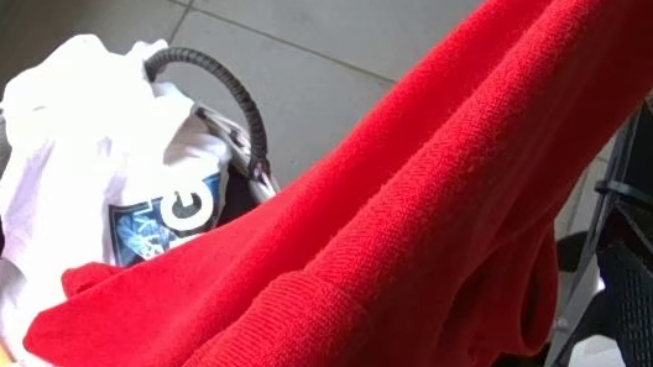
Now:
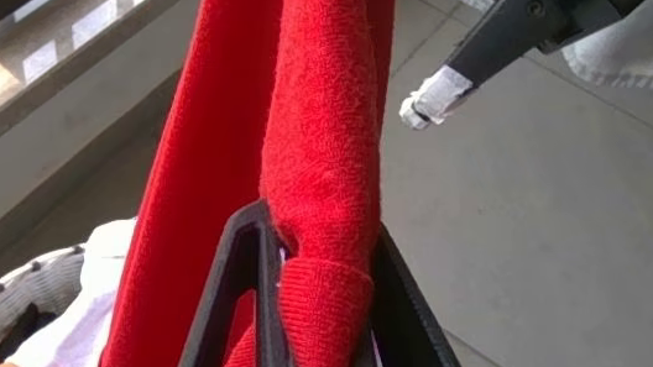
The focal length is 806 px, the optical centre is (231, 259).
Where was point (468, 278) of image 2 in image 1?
[410, 23]
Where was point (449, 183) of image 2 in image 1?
out of view
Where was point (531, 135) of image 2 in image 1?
out of view
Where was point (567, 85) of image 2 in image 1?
out of view
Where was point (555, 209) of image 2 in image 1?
out of view
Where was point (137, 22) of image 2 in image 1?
out of view
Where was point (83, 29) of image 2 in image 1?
out of view
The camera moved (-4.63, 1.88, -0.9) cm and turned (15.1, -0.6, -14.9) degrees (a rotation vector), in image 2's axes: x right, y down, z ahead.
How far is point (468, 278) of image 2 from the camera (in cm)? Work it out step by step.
In image 1: (410, 23)
Lens distortion: small
Corrected for the turn = (410, 23) rotated by (-15.1, 0.6, 14.9) degrees = (439, 292)
Disparity in x = 439 - 468 = -29 px
Pixels from centre = 439 - 231 = 208 px
Depth = (focal length * move right - pixels from centre * move ahead) / disparity = (806 * (-4.63) - 208 * (-0.9)) / (-29) = (-3731.78 - (-187.2)) / (-29) = -3544.58 / (-29) = 122.2 cm
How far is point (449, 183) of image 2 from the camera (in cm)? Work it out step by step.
In image 1: out of view, so can't triangulate
Depth: about 132.2 cm
